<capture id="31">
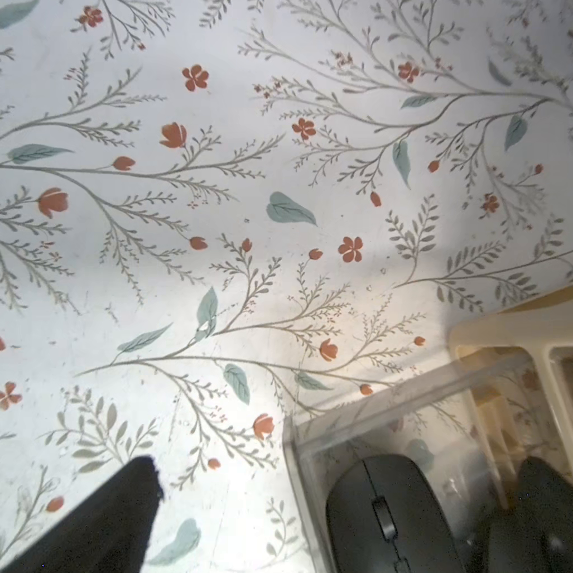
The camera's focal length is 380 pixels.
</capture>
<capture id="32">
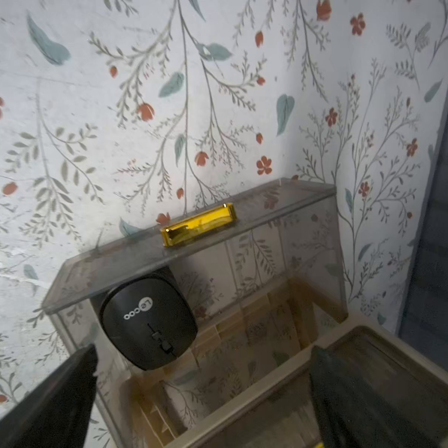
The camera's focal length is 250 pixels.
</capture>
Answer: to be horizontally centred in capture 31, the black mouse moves left.
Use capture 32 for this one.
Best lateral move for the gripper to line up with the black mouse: left.
